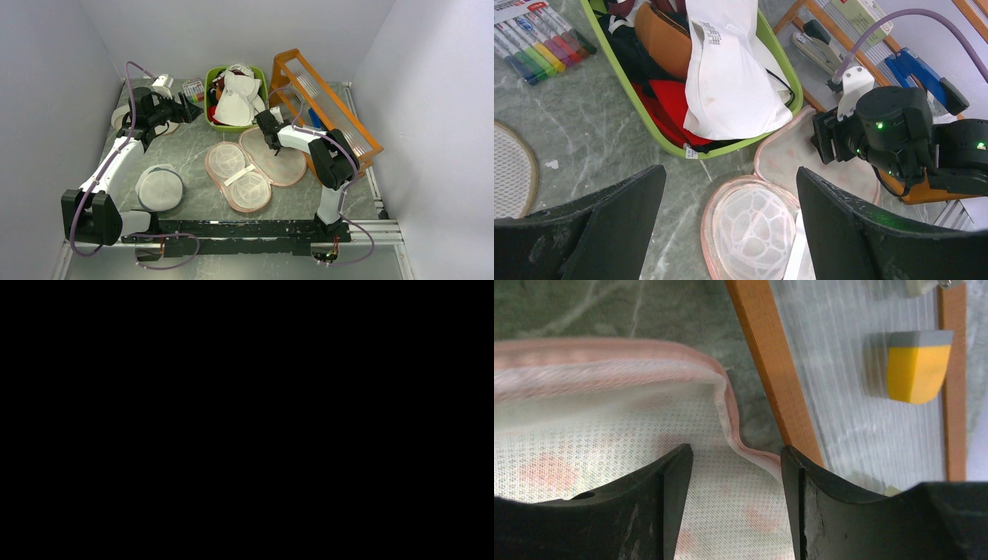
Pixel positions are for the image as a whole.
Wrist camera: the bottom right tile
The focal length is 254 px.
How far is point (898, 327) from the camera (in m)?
0.203
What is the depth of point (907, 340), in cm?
17.4
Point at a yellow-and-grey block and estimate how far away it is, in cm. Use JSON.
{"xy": [916, 364], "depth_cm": 17.4}
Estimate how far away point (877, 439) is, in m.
0.227
